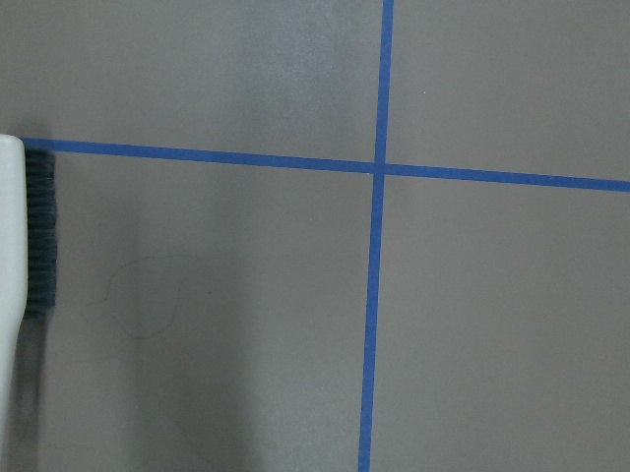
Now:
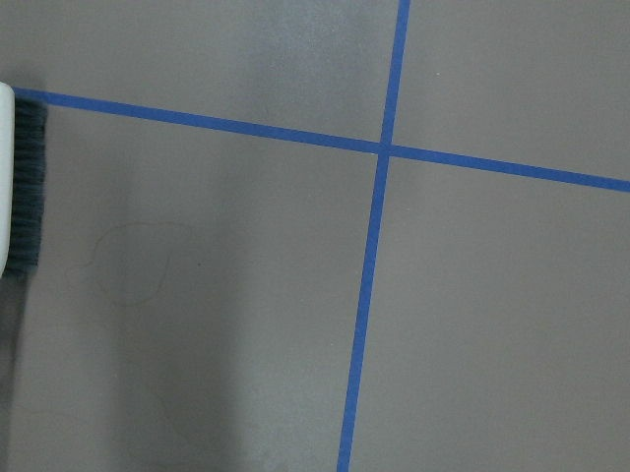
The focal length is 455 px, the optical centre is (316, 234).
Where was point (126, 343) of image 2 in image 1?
[144, 375]
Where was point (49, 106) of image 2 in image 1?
[57, 153]
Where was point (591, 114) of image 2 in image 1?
[576, 118]
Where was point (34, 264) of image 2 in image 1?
[52, 304]
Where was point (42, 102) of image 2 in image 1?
[50, 150]
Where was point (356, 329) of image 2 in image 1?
[366, 345]
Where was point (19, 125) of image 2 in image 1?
[29, 174]
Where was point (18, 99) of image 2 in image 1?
[27, 150]
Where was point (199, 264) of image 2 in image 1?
[209, 292]
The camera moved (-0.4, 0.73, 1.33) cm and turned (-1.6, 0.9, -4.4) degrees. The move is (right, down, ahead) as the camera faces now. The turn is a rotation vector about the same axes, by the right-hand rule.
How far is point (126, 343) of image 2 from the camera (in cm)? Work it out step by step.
In image 1: (144, 375)
Lens distortion: small
Without the rotation = (144, 375) rotated by (1.6, -0.9, 4.4) degrees = (127, 348)
Disparity in y = 348 - 343 = 5 px, too small to triangulate
Depth by eye ~ 37.2 cm
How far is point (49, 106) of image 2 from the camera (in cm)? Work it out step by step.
In image 1: (57, 153)
Lens distortion: small
Without the rotation = (57, 153) rotated by (1.6, -0.9, 4.4) degrees = (53, 119)
Disparity in y = 119 - 106 = 13 px
Pixels from centre = 119 - 234 = -115 px
Depth = (focal length * move down - pixels from centre * move ahead) / disparity = (455 * 0.73 - (-115) * 1.33) / 13 = (332.15 - (-152.95)) / 13 = 485.1 / 13 = 37.3 cm
